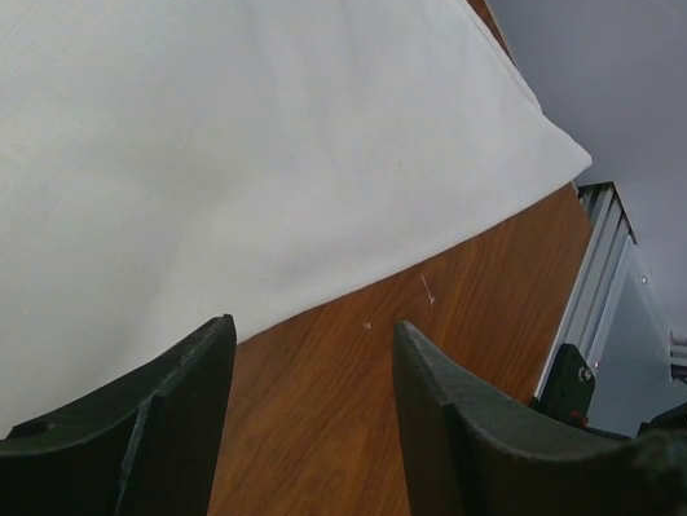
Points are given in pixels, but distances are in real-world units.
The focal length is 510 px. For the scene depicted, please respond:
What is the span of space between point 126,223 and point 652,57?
44.9cm

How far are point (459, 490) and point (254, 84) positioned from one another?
0.23 metres

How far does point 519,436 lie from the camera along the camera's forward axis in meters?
0.07

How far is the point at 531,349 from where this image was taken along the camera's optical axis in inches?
17.64

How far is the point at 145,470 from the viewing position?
78mm

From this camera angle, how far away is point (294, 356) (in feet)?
0.90

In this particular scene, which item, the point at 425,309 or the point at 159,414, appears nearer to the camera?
the point at 159,414

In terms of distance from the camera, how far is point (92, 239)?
8.12 inches

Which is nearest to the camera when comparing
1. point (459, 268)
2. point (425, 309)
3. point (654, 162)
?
point (425, 309)

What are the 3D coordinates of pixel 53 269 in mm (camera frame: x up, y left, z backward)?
(-5, 114, -197)

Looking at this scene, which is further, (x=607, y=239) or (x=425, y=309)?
(x=607, y=239)

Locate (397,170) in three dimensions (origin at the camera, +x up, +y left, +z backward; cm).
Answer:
(5.8, -3.6, -33.2)

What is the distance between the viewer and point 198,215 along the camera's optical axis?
23.8 centimetres

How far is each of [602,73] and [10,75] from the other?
1.543 ft

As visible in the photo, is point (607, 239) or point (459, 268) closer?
point (459, 268)

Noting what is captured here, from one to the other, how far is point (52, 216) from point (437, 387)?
17.2cm

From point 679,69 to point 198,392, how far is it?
0.49 meters

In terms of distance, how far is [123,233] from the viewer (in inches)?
8.44

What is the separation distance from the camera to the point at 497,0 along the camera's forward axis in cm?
45.2

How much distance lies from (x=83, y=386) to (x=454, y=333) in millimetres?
252

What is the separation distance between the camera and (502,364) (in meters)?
0.42

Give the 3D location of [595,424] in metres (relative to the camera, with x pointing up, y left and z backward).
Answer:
(-0.172, -0.260, -0.522)

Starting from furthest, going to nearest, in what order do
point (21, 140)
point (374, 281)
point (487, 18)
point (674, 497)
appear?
point (487, 18)
point (374, 281)
point (21, 140)
point (674, 497)
